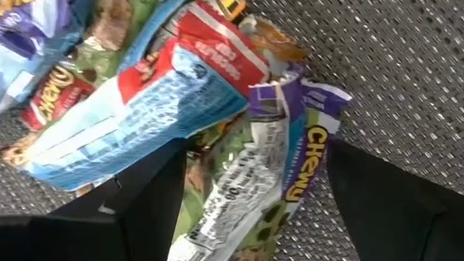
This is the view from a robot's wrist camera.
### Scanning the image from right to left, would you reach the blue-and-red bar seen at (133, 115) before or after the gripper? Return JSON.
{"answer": "after"}

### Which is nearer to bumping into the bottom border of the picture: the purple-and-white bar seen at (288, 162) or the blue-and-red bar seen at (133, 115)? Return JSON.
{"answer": "the purple-and-white bar"}

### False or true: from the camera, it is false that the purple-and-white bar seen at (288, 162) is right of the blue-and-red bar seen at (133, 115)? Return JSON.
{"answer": "false"}

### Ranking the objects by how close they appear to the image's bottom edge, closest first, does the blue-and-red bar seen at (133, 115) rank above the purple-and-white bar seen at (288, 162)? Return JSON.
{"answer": "no"}

